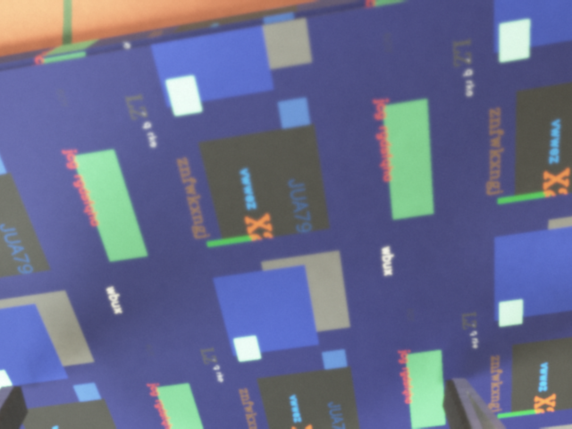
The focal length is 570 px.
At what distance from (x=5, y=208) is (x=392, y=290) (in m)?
0.073

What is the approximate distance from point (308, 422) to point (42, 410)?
5.8cm

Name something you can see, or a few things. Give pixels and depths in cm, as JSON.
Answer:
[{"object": "book", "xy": [293, 219], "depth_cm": 10.4}]

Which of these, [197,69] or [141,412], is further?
[141,412]

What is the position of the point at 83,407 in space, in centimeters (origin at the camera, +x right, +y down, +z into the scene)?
(-4.4, 4.2, 12.4)

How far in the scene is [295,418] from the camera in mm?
126

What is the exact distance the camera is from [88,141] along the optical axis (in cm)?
9.7

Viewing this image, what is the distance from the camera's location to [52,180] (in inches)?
3.95

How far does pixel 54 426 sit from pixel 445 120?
104 millimetres

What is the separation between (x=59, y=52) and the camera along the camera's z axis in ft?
0.304

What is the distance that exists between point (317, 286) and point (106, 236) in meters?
0.041

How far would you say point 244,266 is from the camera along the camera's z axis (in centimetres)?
10.8

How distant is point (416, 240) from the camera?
106mm

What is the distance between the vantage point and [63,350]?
117mm

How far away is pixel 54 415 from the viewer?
0.125 meters

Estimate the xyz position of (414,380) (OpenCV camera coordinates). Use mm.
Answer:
(27, 35, 121)

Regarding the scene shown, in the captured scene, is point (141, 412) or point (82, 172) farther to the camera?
point (141, 412)
